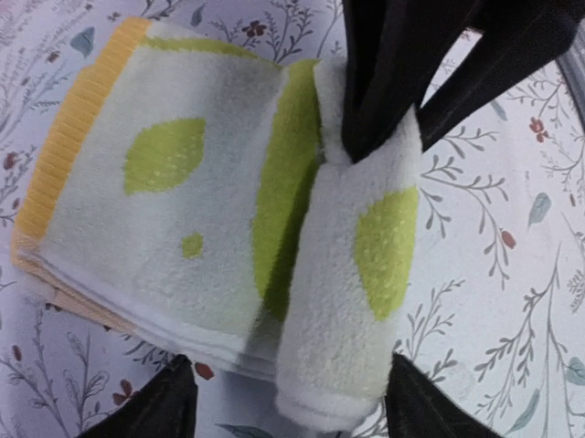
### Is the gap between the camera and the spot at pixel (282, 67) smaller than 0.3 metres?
yes

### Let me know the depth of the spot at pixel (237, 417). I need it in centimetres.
about 10.0 centimetres

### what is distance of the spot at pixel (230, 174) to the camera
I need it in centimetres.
about 11.8 centimetres

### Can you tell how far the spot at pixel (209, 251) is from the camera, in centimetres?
about 10.8 centimetres

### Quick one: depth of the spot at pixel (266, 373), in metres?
about 0.105 metres

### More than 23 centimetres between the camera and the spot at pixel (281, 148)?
no

